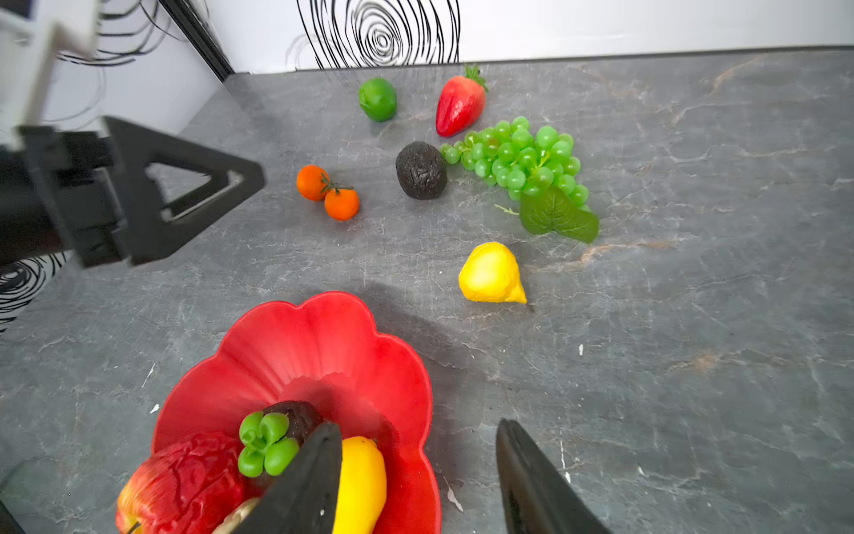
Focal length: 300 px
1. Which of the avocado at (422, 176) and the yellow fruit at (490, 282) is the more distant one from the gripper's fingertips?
the avocado
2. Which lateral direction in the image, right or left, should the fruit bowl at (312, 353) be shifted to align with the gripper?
right
